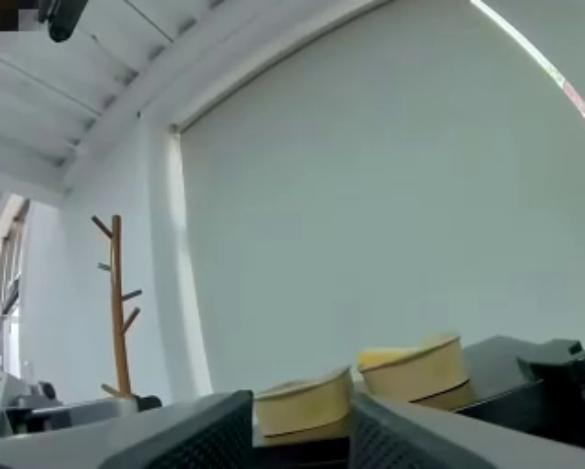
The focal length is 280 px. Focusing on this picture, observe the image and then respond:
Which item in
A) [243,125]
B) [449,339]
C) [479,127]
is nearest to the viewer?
[449,339]

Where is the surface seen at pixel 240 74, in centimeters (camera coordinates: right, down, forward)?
(-28.7, -87.2, 141.6)

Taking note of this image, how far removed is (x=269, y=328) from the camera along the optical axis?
1005mm

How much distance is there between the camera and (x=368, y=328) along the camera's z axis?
2.748 ft

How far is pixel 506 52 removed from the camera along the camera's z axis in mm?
820

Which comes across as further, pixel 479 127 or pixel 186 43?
pixel 186 43

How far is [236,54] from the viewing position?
134.8cm

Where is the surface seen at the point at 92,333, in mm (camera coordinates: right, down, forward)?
(-1137, 534, 1325)

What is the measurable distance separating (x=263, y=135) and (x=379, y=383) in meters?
1.21

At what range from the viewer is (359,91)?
3.545ft

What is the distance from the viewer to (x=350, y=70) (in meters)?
1.13

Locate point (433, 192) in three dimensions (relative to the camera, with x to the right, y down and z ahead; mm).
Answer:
(458, -146, 849)

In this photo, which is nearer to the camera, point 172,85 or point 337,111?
point 337,111

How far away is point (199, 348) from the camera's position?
3.513 feet

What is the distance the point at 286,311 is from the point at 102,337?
106.4cm

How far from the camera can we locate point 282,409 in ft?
0.82

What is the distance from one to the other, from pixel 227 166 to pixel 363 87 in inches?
27.83

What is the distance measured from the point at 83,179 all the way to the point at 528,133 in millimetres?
2542

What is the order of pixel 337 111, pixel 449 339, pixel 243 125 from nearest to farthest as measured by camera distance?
pixel 449 339, pixel 337 111, pixel 243 125

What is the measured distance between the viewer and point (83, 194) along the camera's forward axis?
5.673 feet

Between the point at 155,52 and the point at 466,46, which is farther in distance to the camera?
the point at 155,52

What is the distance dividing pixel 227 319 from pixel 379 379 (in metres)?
0.97

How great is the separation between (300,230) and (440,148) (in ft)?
1.90
